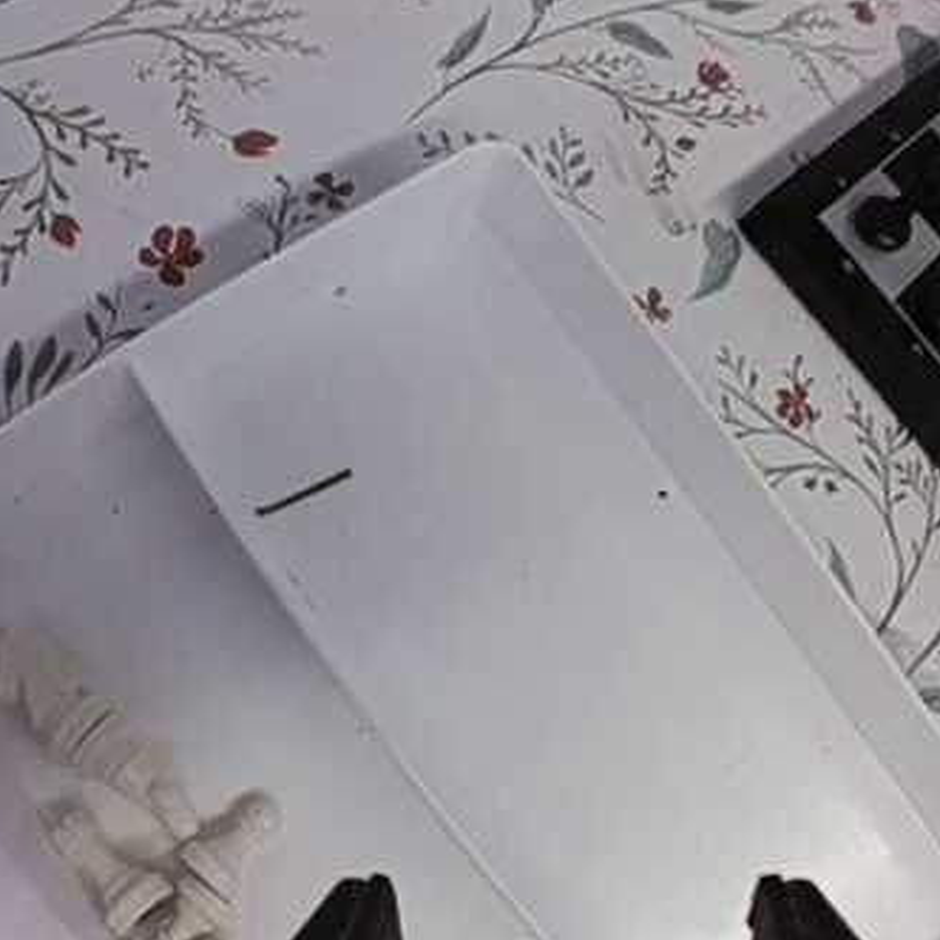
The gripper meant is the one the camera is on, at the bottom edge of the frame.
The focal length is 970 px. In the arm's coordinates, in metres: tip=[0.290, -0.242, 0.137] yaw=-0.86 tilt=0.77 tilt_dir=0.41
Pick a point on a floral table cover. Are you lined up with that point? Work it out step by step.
Floral table cover: at (44, 41)
Spot straight below the gripper: (425, 802)
Offset right in the picture: about -0.123 m
Offset up in the picture: about 0.200 m
Picture right, in the arm's axes = (cos(yaw), sin(yaw)) = (cos(-0.86), sin(-0.86)) = (0.652, -0.758)
Picture up, in the arm's axes = (-sin(yaw), cos(yaw)) = (0.758, 0.652)
Move = offset right * picture right + offset up * picture up = -0.123 * (0.652, -0.758) + 0.200 * (0.758, 0.652) = (0.071, 0.224) m
Goal = tip + move = (0.290, -0.242) + (0.071, 0.224) = (0.361, -0.018) m
Length of the move = sqrt(0.071^2 + 0.224^2) = 0.235 m
Lined up (within 0.02 m)? 0.235 >= 0.02, so no
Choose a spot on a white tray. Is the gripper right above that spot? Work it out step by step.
White tray: at (540, 674)
Spot straight below the gripper: (425, 802)
Offset right in the picture: about 0.028 m
Offset up in the picture: about 0.030 m
Picture right, in the arm's axes = (cos(yaw), sin(yaw)) = (cos(-0.86), sin(-0.86)) = (0.652, -0.758)
Picture up, in the arm's axes = (-sin(yaw), cos(yaw)) = (0.758, 0.652)
Move = offset right * picture right + offset up * picture up = 0.028 * (0.652, -0.758) + 0.030 * (0.758, 0.652) = (0.041, -0.002) m
Goal = tip + move = (0.290, -0.242) + (0.041, -0.002) = (0.331, -0.244) m
Length of the move = sqrt(0.041^2 + (-0.002)^2) = 0.041 m
Lined up (within 0.02 m)? 0.041 >= 0.02, so no
